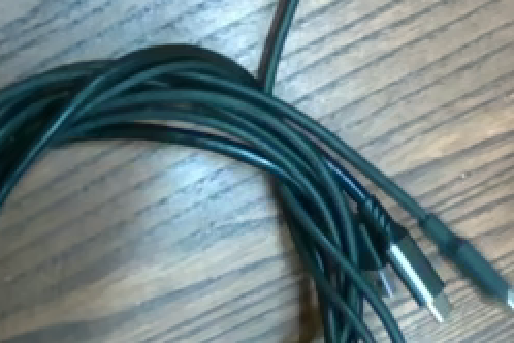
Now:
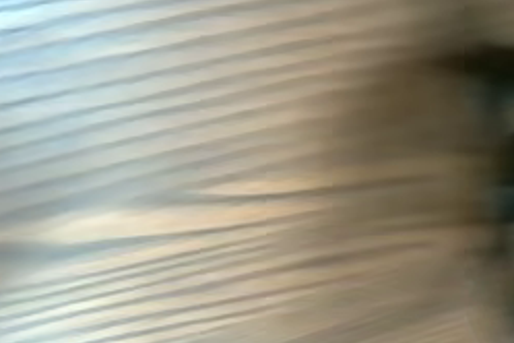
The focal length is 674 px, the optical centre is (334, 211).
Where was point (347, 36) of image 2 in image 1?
out of view
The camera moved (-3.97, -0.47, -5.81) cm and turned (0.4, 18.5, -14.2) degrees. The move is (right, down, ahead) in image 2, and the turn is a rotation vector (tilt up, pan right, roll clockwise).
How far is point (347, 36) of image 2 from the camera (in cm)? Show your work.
Same point in image 1: out of view, so can't triangulate
Estimated depth ≈ 27.2 cm
